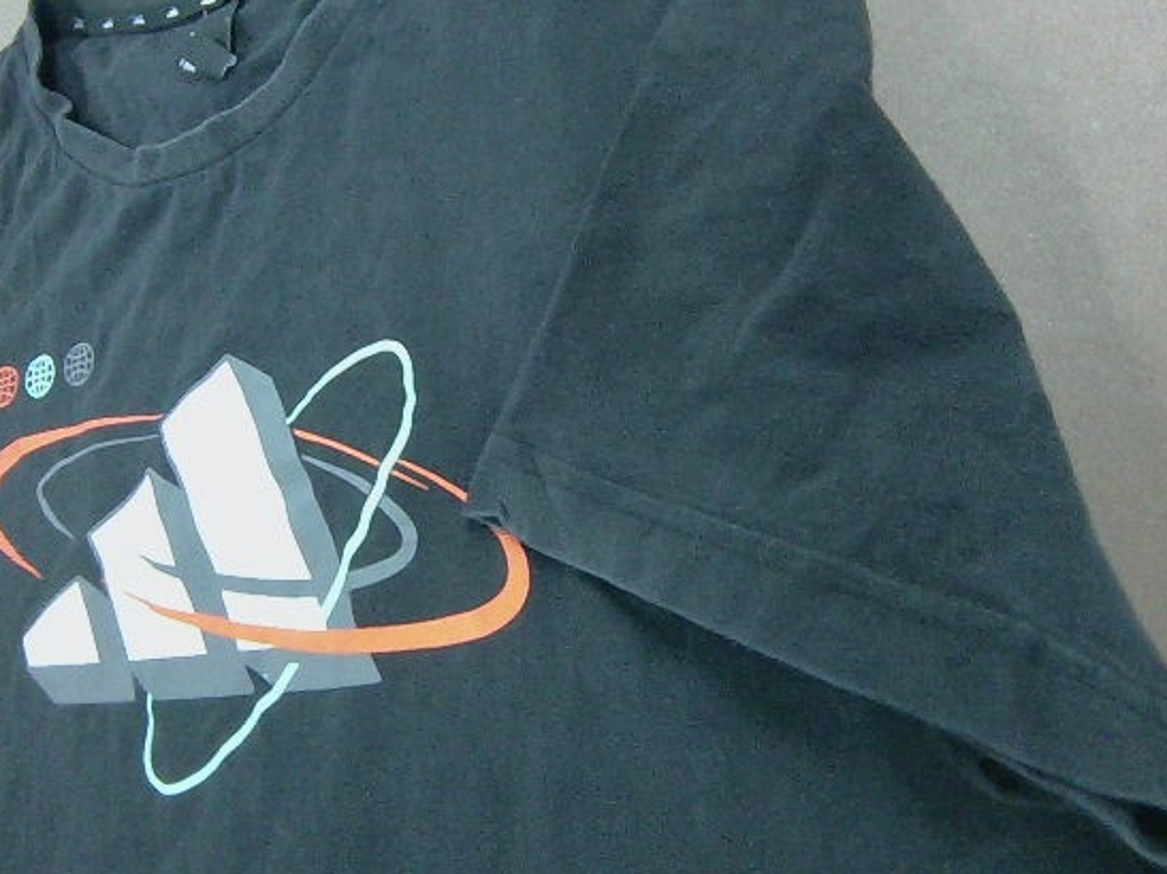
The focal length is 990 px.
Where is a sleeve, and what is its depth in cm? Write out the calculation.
Location: (775, 421)
Opposite edges: (547, 553), (1025, 348)
Apparent size = sqrt((1025 - 547)^2 + (553 - 348)^2) = 520 px
True size ≈ 12.9 cm
Distance = focal length * true size / apparent size = 990 * 12.9 / 520 = 24.6 cm
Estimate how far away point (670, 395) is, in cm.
25.7
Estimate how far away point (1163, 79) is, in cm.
23.0
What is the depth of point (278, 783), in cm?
30.1
